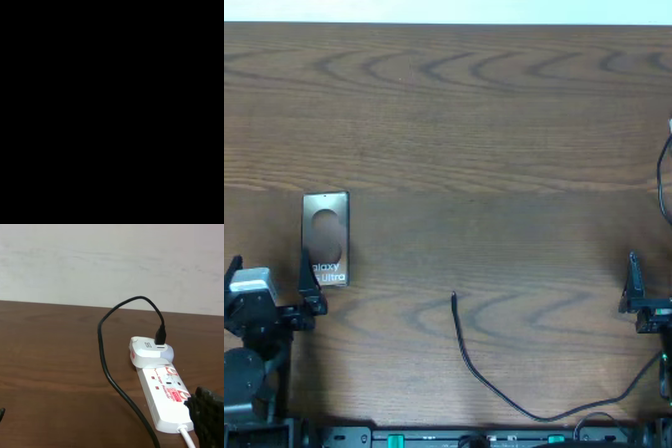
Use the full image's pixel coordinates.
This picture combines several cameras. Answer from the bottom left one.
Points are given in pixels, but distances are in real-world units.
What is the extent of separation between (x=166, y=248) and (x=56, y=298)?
33.6 centimetres

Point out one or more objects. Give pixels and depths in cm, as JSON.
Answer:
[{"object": "white adapter", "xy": [150, 354], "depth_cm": 34.7}]

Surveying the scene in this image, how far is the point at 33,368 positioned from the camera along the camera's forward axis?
1.124ft

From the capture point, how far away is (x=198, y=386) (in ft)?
1.21

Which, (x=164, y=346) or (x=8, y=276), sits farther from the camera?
(x=8, y=276)

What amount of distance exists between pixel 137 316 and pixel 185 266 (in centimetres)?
19.4

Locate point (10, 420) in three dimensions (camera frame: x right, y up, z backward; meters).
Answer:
(-0.134, -0.113, -0.252)

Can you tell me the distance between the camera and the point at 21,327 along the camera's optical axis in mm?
457

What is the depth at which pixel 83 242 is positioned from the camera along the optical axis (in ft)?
1.73

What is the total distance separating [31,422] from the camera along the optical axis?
0.838 feet

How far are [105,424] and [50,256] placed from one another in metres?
0.45

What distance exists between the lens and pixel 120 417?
284 mm

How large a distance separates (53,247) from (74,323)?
21.6 cm

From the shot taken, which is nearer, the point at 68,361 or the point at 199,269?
the point at 68,361

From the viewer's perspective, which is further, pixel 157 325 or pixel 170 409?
pixel 157 325

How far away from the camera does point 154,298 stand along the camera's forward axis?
631 mm

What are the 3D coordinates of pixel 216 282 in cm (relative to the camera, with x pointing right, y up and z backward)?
(29.8, 15.6, -62.3)

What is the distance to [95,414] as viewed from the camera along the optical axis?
283 mm
